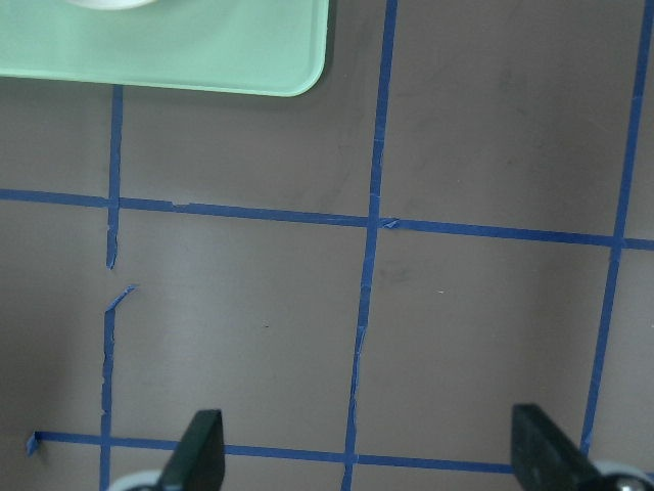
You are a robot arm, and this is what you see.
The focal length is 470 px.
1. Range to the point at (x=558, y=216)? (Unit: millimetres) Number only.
449
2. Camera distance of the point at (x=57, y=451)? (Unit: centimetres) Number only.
47.2
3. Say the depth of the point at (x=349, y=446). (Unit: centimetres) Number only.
47.5
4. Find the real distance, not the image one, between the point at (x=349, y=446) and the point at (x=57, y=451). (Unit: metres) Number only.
0.293
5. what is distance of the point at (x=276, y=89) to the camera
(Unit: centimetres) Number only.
42.7
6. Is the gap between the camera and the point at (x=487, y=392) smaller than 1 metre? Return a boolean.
True
